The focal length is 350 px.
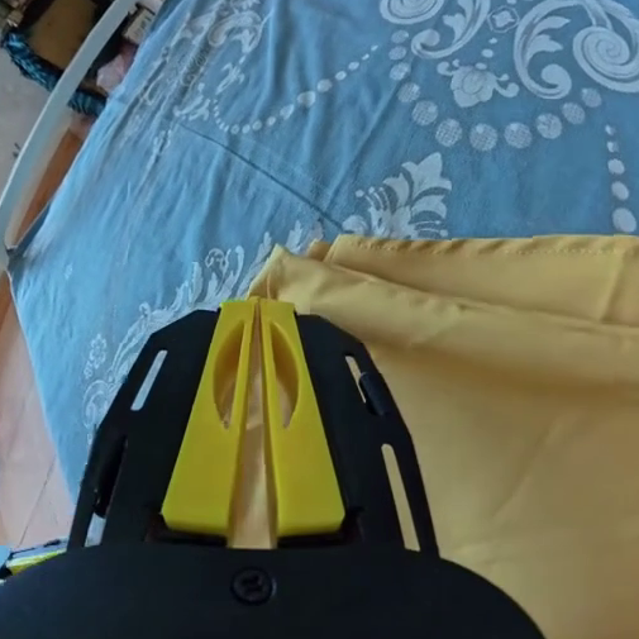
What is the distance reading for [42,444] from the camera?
2172 mm

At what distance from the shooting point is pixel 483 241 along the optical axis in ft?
0.81

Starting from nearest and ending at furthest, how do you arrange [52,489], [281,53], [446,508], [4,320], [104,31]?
1. [446,508]
2. [281,53]
3. [104,31]
4. [52,489]
5. [4,320]

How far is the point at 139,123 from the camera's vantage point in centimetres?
56.4

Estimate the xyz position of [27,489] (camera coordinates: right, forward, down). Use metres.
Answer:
(-2.567, 2.249, 1.585)

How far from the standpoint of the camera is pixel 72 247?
1.965ft

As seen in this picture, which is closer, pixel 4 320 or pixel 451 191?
pixel 451 191

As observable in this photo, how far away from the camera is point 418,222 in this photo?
30.5cm

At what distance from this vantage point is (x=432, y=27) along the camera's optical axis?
30.0 cm

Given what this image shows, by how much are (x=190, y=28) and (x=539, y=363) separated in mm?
813

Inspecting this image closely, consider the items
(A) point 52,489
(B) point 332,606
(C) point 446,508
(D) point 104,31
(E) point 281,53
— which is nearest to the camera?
(B) point 332,606

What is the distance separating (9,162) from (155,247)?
11.865 feet

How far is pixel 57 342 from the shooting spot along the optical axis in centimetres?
56.6

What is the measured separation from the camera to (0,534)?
8.259ft

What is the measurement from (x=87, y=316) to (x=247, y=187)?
1.214 feet

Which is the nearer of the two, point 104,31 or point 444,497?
point 444,497

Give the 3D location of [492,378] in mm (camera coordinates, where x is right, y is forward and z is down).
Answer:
(114, 217, 38)

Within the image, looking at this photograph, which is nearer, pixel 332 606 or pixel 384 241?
pixel 332 606

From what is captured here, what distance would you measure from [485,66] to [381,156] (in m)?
0.14

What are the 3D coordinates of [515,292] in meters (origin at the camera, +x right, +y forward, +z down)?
(0.132, 0.220, -0.017)

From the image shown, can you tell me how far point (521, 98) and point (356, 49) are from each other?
0.21m

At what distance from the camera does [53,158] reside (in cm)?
264.4

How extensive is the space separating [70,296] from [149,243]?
256 mm
